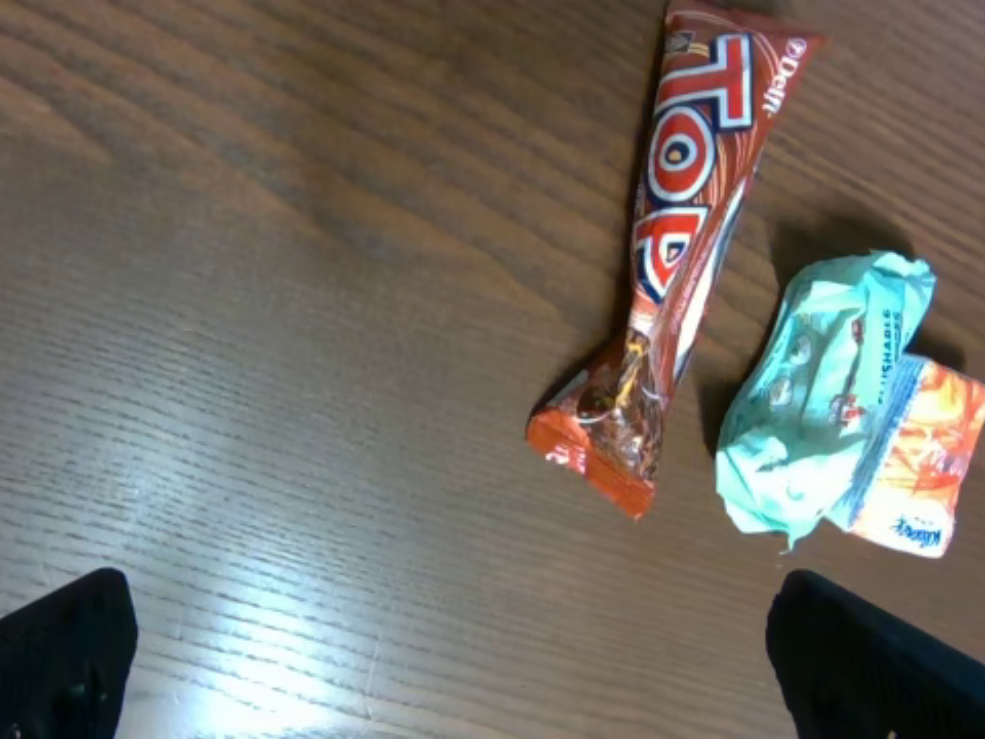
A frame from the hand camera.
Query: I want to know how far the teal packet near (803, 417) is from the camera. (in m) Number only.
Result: 0.245
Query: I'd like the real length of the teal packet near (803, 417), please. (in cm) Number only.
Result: 11.4
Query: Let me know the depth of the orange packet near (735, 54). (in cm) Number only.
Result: 21.5
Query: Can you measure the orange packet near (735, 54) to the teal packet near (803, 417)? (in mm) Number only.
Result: 130
